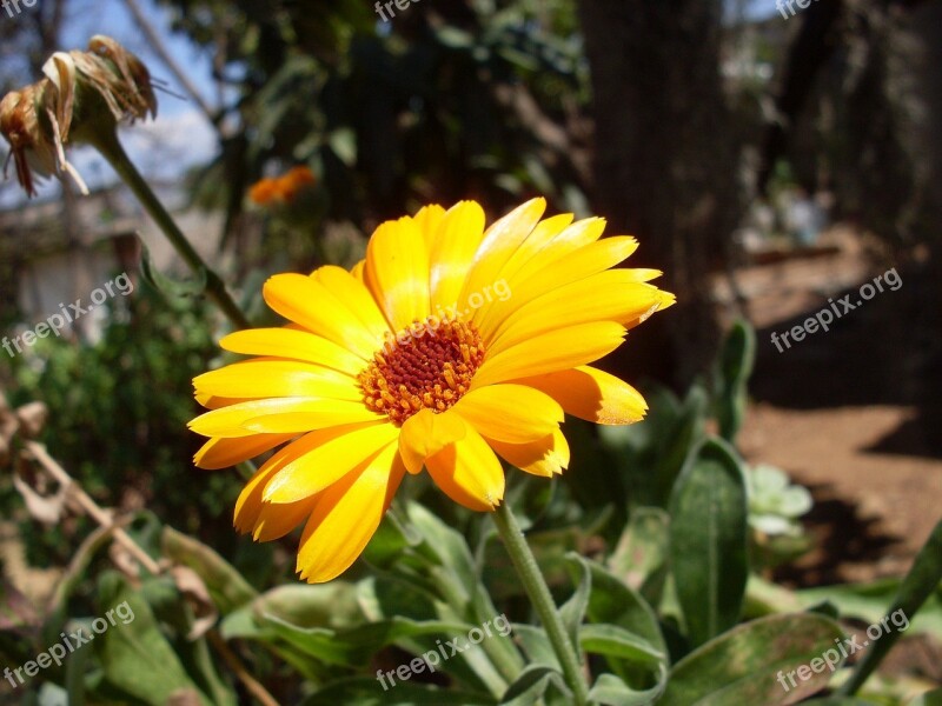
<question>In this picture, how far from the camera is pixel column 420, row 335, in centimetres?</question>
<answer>16.7cm.</answer>
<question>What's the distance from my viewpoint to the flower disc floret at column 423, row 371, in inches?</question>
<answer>6.3in.</answer>
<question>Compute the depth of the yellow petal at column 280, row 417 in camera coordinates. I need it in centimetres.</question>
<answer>13.9cm.</answer>
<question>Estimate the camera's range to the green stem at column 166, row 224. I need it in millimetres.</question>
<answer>167mm.</answer>
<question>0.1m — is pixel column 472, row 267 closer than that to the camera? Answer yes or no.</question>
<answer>No.</answer>
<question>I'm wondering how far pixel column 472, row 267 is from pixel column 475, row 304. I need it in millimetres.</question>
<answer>6mm.</answer>
